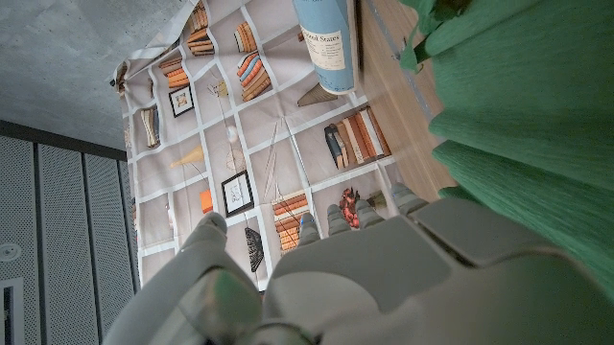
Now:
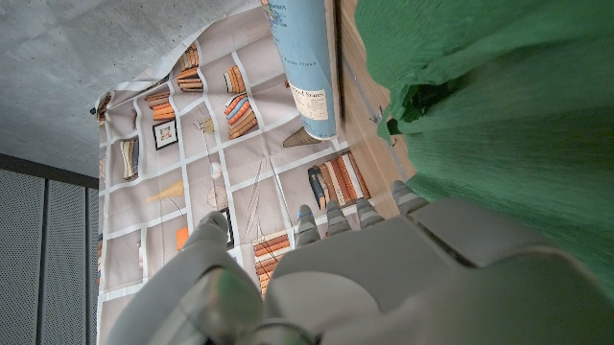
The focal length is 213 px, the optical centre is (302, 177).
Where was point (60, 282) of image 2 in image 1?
[107, 243]
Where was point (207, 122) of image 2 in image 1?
[221, 85]
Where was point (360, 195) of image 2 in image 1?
[379, 152]
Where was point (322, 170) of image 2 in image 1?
[339, 128]
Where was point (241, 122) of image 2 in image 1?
[254, 83]
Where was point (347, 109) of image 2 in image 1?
[366, 56]
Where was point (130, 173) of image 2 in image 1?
[153, 141]
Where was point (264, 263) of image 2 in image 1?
[283, 221]
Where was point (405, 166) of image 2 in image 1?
[431, 104]
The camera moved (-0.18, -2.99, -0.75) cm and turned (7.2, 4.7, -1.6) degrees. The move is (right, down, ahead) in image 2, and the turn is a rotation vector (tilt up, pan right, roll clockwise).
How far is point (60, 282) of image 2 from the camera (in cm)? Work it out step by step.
Same point in image 1: (107, 243)
Lens distortion: small, but non-square pixels can throw off triangulation
Depth by eye ≈ 110.6 cm
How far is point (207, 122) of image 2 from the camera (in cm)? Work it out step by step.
Same point in image 1: (221, 85)
Lens distortion: small, but non-square pixels can throw off triangulation
Depth by eye ≈ 77.0 cm
